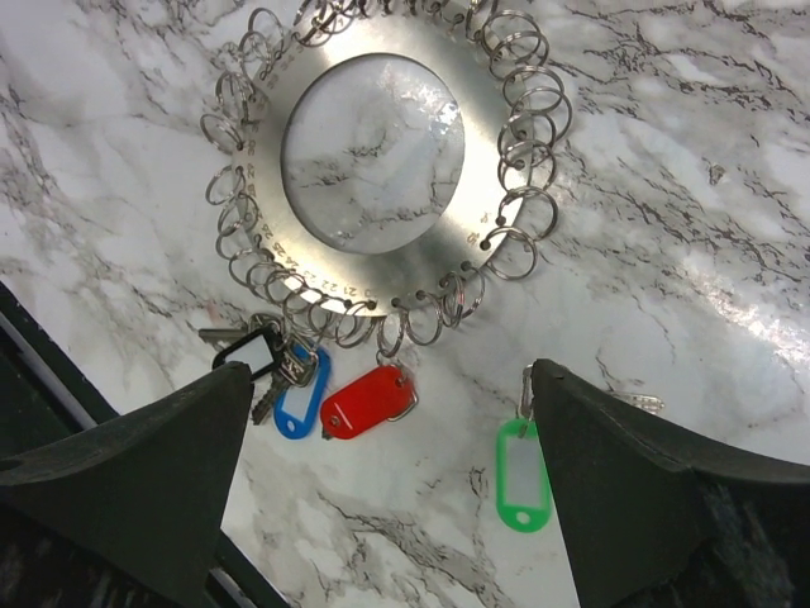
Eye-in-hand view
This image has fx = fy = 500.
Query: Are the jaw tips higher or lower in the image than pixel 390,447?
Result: Higher.
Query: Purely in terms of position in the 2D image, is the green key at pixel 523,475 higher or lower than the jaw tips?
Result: Lower.
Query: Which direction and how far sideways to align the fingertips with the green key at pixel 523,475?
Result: 0.054 m to the right.
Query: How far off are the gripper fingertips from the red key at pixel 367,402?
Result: 0.078 m.
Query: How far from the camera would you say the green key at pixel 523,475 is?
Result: 0.205 m.
